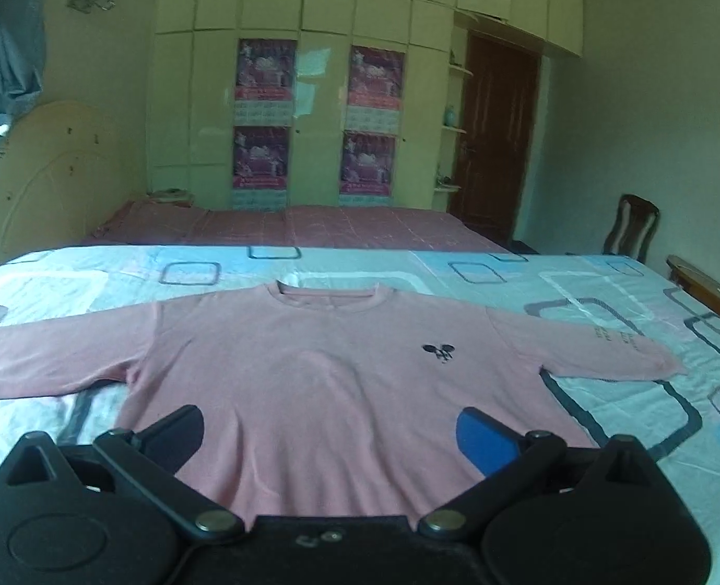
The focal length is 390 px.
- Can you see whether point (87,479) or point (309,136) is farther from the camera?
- Point (309,136).
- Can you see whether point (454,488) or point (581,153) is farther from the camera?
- Point (581,153).
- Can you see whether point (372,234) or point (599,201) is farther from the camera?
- Point (599,201).
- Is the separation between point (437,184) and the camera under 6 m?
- Yes.
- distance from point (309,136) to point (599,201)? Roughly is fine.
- 2.3 m.
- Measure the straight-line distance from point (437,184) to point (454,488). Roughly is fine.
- 3.0 m.
